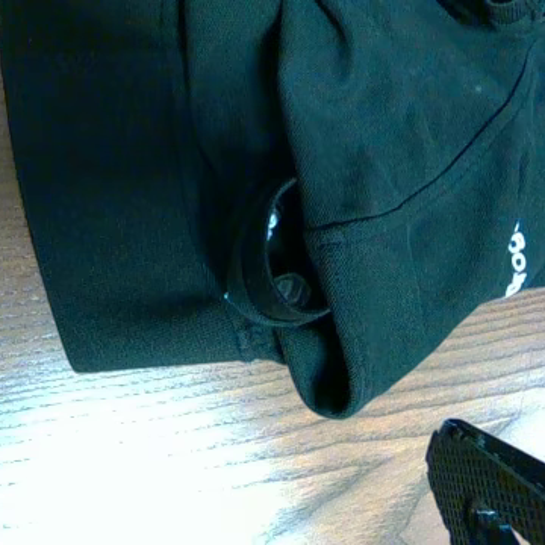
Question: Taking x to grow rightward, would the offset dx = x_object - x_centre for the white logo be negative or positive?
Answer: positive

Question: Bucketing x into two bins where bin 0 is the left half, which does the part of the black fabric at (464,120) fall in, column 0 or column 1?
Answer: column 1

